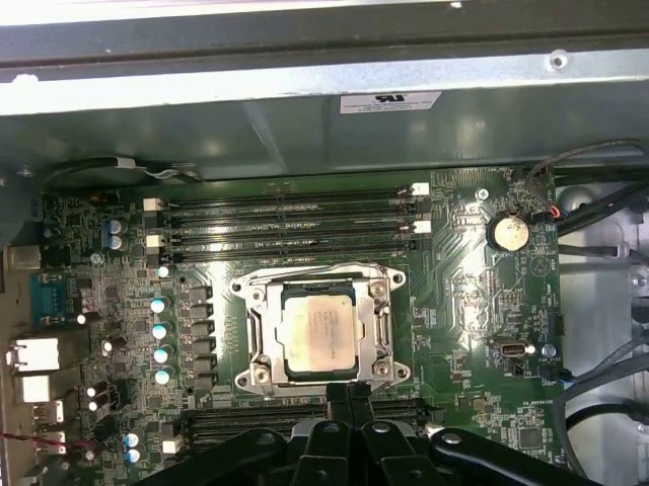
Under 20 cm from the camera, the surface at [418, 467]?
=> Yes
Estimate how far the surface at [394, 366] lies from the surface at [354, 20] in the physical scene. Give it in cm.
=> 19 cm
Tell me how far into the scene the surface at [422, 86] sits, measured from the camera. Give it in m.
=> 0.09 m
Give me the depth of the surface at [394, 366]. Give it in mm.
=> 235 mm
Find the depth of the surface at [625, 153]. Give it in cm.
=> 22 cm
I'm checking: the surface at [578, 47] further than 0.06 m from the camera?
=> Yes
